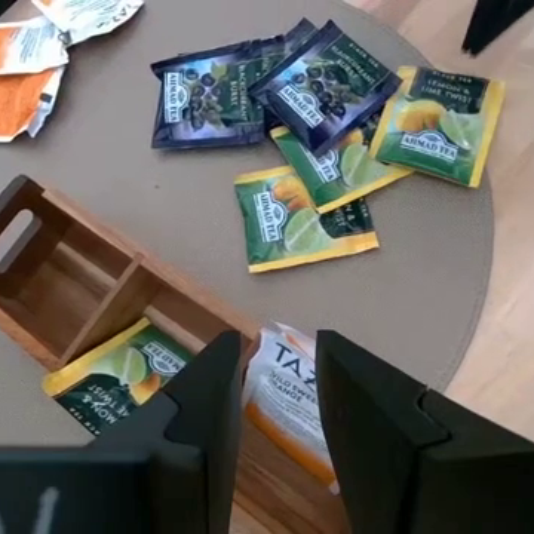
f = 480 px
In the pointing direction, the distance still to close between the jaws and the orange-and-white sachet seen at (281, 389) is 8 cm.
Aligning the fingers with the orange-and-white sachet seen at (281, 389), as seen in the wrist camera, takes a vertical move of 6 cm down.
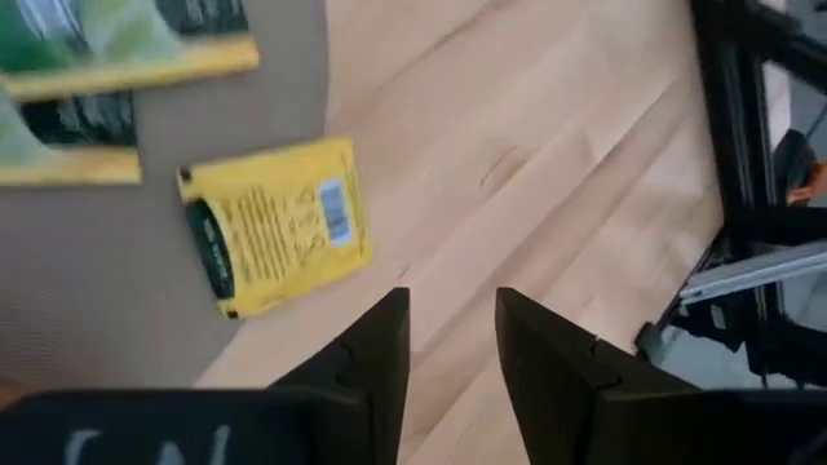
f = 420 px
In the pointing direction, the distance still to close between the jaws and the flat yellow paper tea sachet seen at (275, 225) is 7 cm.
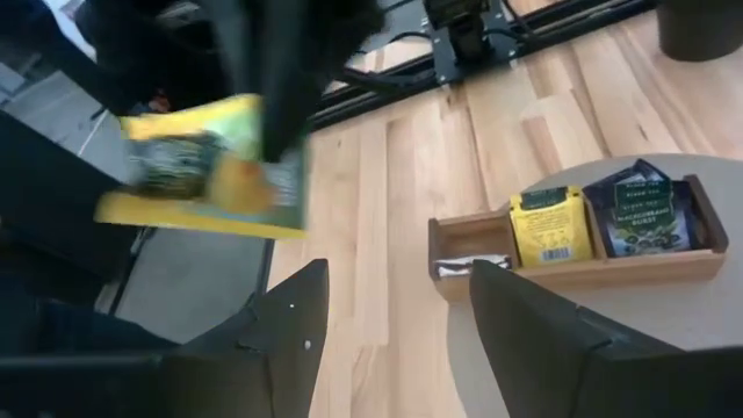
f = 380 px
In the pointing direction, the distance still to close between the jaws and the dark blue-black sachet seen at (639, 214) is 22 cm.
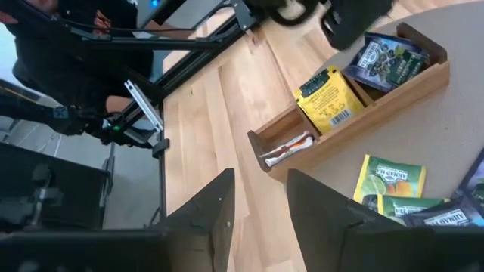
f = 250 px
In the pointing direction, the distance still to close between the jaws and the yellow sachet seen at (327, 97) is 23 cm.
